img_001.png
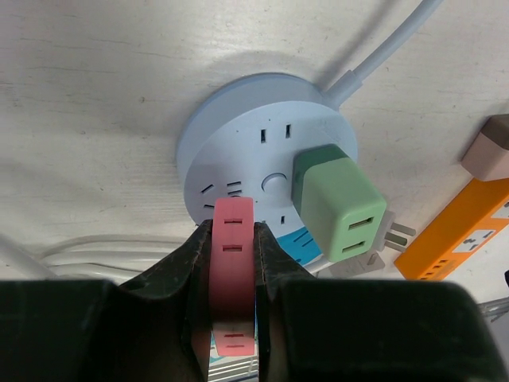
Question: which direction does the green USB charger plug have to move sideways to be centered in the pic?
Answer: left

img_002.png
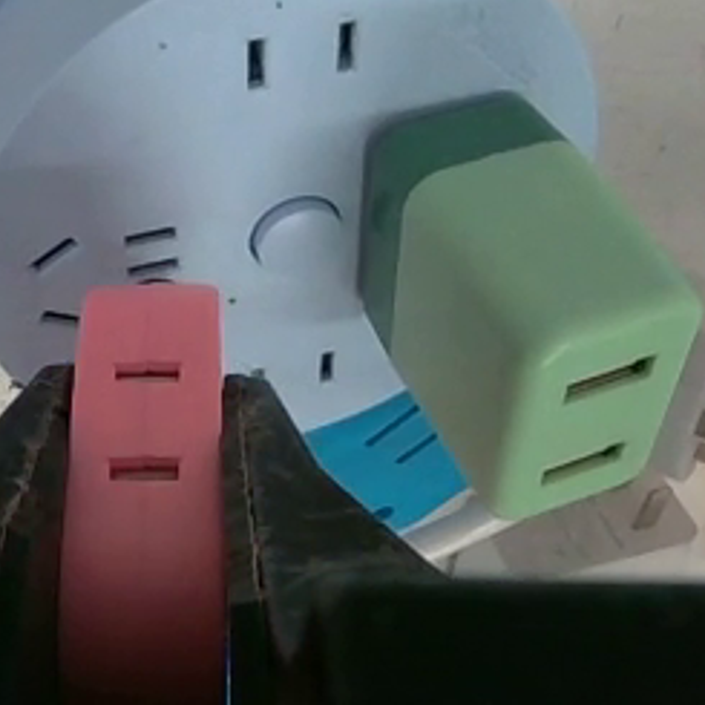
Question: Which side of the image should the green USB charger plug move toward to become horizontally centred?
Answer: left

